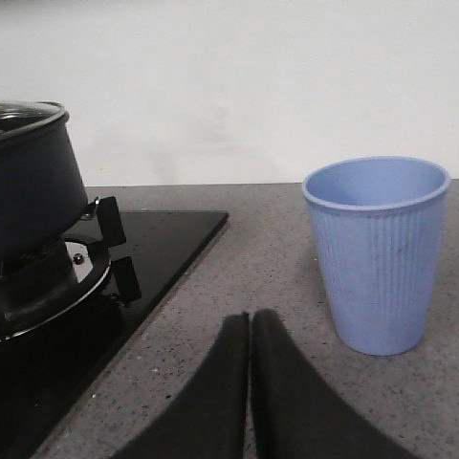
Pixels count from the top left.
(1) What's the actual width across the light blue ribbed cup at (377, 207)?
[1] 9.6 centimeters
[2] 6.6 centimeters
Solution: 2
